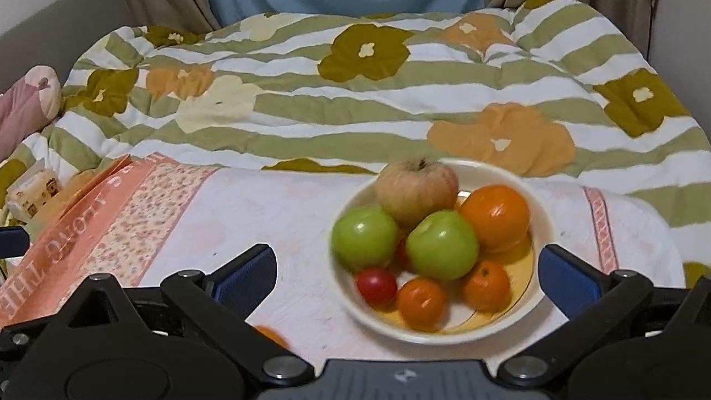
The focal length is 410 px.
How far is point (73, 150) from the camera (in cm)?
83.0
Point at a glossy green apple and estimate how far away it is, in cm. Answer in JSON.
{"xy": [442, 245], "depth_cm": 29.0}
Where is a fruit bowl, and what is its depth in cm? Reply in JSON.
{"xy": [460, 320], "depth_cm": 29.9}
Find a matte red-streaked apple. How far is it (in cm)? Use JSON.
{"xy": [414, 188], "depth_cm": 34.0}
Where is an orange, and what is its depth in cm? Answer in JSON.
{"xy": [497, 211], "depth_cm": 32.8}
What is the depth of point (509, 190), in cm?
33.9
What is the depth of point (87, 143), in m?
0.863
